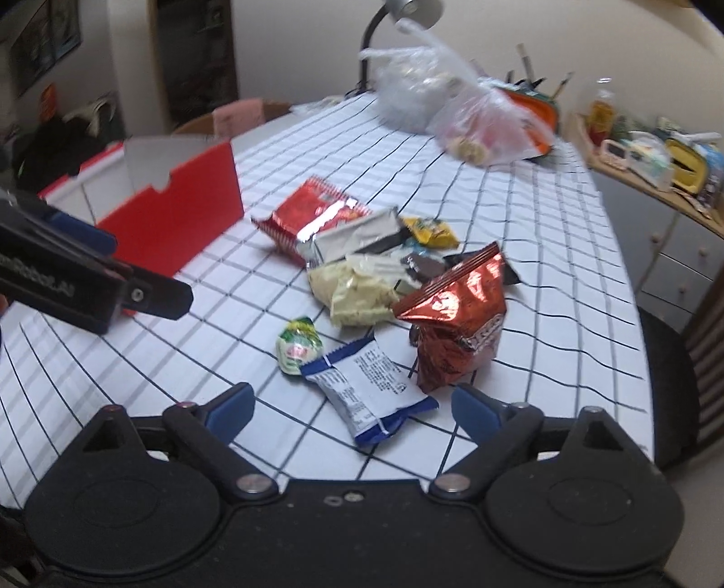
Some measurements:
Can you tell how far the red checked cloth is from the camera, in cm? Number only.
no red checked cloth in this image
